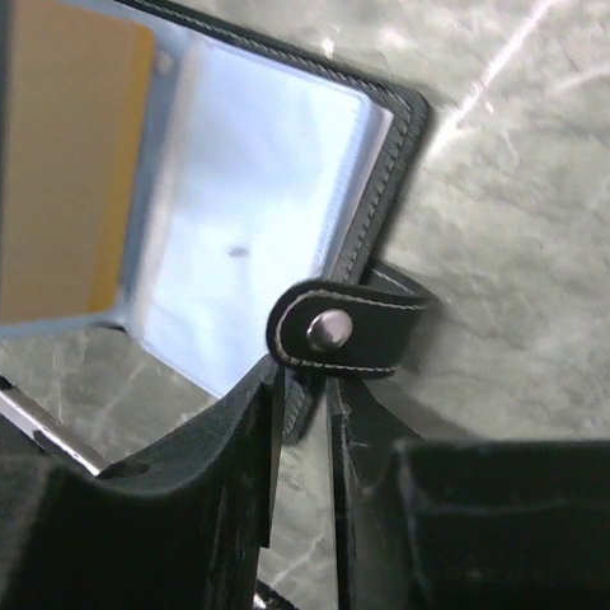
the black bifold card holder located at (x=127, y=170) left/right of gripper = left
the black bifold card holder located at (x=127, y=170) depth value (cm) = 16.1
